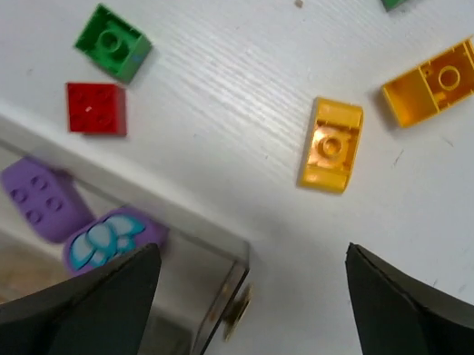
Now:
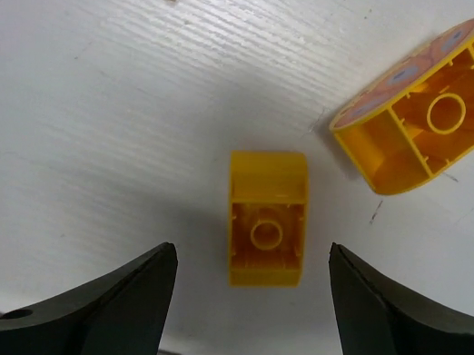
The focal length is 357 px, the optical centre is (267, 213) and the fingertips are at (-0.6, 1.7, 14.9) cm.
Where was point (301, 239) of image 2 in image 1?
[353, 154]
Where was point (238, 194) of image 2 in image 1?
[321, 115]
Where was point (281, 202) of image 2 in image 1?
[346, 125]
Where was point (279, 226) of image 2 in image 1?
[341, 142]
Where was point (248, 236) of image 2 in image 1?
[321, 146]
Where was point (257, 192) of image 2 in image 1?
[332, 116]
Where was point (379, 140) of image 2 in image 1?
[409, 92]
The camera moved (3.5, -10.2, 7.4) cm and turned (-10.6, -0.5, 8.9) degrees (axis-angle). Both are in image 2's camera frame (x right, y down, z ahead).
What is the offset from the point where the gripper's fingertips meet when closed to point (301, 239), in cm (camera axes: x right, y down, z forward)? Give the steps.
Match in image 1: (353, 154)
Lens distortion: small
Corrected for the turn = (353, 154) rotated by (10.6, 0.5, -8.9) degrees = (345, 69)
Disparity in y = 69 - 239 = -170 px
Pixels from centre = 69 - 213 = -144 px
Depth = (focal length * move down - pixels from centre * move ahead) / disparity = (357 * (-10.2) - (-144) * 7.4) / (-170) = (-3641.4 - (-1065.6)) / (-170) = -2575.8 / (-170) = 15.2 cm
Right of the camera = (x - centre x) * depth / focal length = (301 - 267) * 15.2 / 357 = 1.4 cm
Down from the camera = (y - centre y) * depth / focal length = (239 - 213) * 15.2 / 357 = 1.1 cm
From the fingertips = (right, down, depth) - fingertips = (1.4, 1.1, 15.2) - (-0.6, 1.7, 14.9) = (2.0, -0.6, 0.3) cm
Between the fingers? maybe
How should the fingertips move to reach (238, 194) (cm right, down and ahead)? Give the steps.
Match in image 1: (321, 115)
Lens distortion: small
Corrected for the turn = (321, 115) rotated by (10.6, 0.5, -8.9) degrees = (306, 31)
Disparity in y = 31 - 194 = -163 px
Pixels from centre = 31 - 213 = -182 px
Depth = (focal length * move down - pixels from centre * move ahead) / disparity = (357 * (-10.2) - (-182) * 7.4) / (-163) = (-3641.4 - (-1346.8)) / (-163) = -2294.6 / (-163) = 14.1 cm
Right of the camera = (x - centre x) * depth / focal length = (238 - 267) * 14.1 / 357 = -1.1 cm
Down from the camera = (y - centre y) * depth / focal length = (194 - 213) * 14.1 / 357 = -0.8 cm
From the fingertips = (right, down, depth) - fingertips = (-1.1, -0.8, 14.1) - (-0.6, 1.7, 14.9) = (-0.5, -2.5, -0.8) cm
Between the fingers? no
